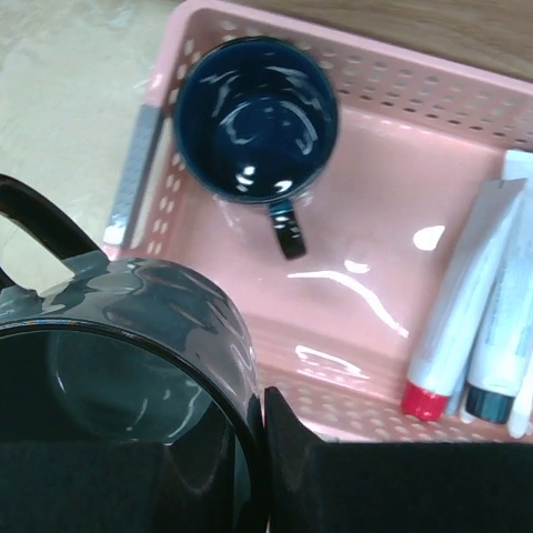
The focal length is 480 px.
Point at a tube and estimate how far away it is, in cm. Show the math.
Location: (441, 355)
Endpoints: (417, 416), (508, 181)
Size in the image = sqrt((508 - 417)^2 + (416 - 181)^2) = 252 px
True size: about 15.9 cm
Depth = focal length * true size / size in the image = 480 * 15.9 / 252 = 30.3 cm
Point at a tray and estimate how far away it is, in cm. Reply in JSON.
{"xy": [333, 305], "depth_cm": 33.9}
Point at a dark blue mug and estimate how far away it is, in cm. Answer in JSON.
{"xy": [258, 104], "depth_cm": 32.6}
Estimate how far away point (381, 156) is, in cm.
33.5
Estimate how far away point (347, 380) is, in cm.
34.0
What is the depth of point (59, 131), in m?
0.350
